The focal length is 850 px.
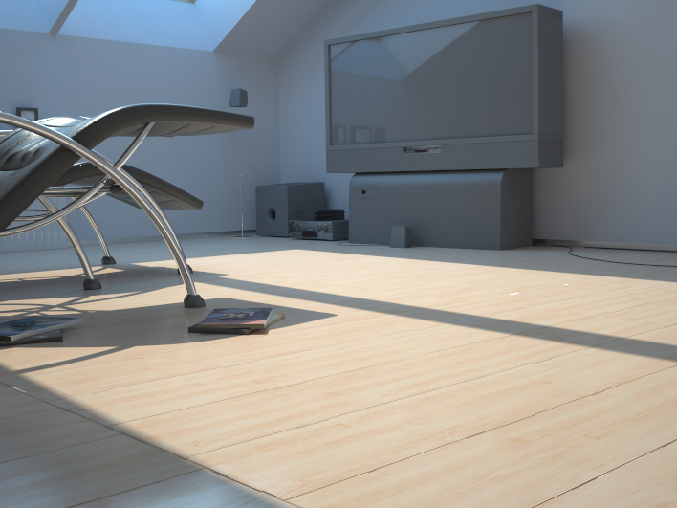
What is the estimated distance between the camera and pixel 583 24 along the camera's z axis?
5147 millimetres

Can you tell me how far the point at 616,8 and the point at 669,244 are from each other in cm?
142

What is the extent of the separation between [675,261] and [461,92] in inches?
67.7

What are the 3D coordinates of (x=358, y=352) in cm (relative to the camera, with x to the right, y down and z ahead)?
(5, 25, 215)

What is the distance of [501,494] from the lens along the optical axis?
46.4 inches

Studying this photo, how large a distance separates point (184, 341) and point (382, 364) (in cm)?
62

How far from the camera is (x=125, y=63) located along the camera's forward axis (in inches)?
246

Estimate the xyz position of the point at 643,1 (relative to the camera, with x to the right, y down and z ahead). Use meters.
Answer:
(1.75, -1.45, 4.86)

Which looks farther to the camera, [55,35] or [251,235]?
[251,235]

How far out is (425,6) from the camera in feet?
19.8

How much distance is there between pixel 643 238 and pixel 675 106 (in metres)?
0.78

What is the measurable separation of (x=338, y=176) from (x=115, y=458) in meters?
5.56

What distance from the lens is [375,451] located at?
137 cm

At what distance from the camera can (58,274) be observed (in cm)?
417

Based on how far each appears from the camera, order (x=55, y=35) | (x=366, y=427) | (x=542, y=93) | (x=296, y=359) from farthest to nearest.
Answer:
(x=55, y=35) > (x=542, y=93) > (x=296, y=359) > (x=366, y=427)

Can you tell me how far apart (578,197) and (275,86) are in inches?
120

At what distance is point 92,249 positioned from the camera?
5779 mm

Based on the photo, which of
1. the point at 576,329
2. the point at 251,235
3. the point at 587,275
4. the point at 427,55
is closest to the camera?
the point at 576,329

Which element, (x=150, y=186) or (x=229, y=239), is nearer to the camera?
(x=150, y=186)

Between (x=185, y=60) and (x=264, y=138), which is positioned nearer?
(x=185, y=60)

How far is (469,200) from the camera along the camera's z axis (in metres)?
5.27

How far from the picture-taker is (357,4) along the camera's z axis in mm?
6522

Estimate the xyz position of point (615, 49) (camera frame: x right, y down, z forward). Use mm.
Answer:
(1639, -1213, 5011)
